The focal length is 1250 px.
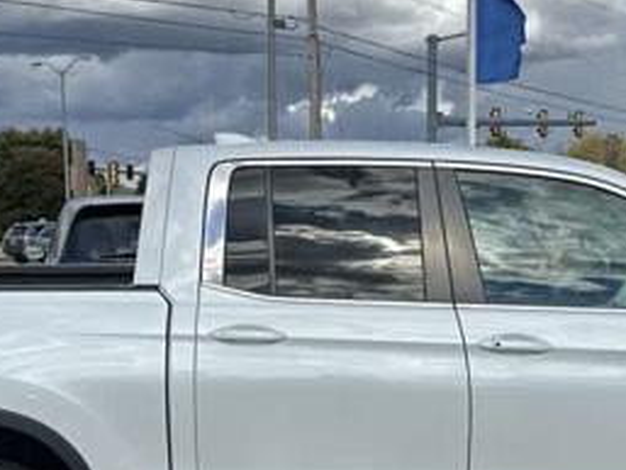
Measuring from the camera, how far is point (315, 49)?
34.3 m

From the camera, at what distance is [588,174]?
14.4 feet

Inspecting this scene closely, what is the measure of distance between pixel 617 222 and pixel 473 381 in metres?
0.79

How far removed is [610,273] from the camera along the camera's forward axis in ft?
14.0

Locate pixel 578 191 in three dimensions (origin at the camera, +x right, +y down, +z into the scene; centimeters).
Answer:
(93, -15, 435)

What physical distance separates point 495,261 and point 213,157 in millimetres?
1046

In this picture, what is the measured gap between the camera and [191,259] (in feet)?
13.9

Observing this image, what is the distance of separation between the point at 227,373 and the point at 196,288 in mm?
315

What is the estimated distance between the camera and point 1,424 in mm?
4092

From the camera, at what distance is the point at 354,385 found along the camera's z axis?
4064mm

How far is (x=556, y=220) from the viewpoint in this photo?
433 centimetres

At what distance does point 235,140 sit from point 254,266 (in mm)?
562

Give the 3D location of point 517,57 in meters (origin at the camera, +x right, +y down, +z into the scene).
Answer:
(3.34, -2.89, 20.61)

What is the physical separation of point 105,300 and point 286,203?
0.70 m

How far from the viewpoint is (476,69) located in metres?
20.3

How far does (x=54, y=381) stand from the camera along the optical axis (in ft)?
13.4

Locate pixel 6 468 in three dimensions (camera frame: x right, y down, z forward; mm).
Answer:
(-1034, 789, 4220)
